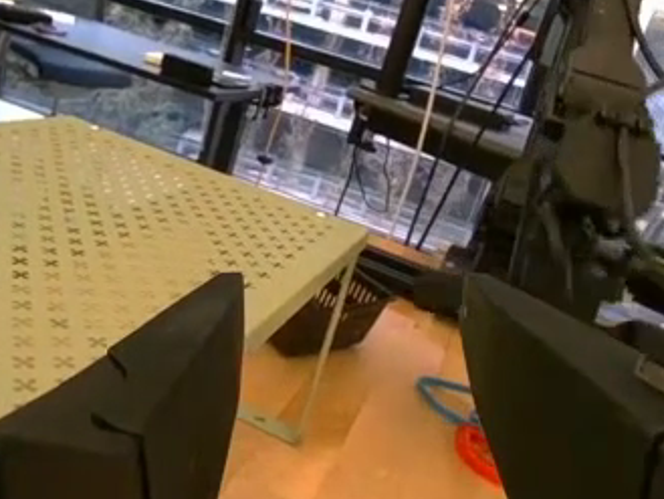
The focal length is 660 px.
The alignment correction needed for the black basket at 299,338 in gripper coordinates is 4 mm left and 244 mm down.
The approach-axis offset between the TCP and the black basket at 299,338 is 370 mm.
